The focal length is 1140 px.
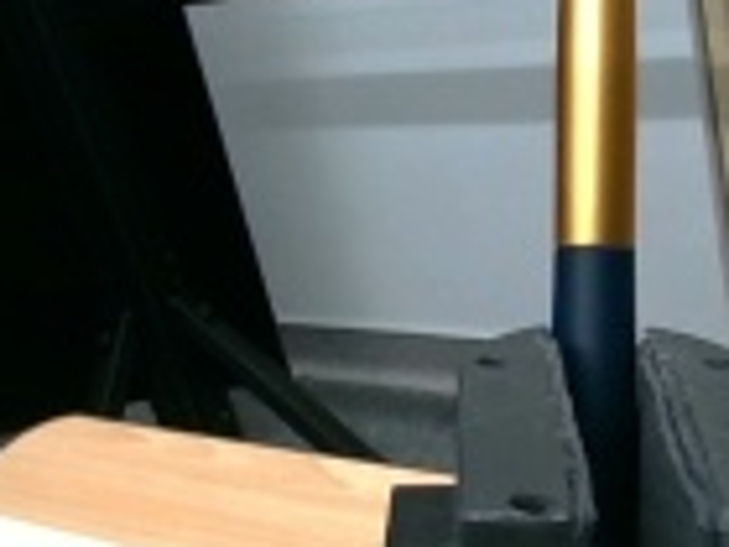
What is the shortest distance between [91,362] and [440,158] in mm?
573

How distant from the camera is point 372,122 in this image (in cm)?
164.2

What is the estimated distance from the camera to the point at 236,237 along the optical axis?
5.772 feet

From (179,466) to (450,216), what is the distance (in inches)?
44.69

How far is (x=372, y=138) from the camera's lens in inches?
65.16

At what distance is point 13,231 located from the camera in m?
1.56

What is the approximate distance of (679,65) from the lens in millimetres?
1349

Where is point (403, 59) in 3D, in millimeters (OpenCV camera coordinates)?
(58, -286, 1561)

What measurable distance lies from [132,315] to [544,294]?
573 millimetres

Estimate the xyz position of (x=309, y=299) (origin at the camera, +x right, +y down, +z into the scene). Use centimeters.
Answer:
(-8.4, 4.6, 188.9)

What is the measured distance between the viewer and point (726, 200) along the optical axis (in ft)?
4.60

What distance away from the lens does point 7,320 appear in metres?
1.56

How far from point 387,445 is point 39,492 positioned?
1152 millimetres

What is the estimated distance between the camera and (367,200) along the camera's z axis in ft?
5.63
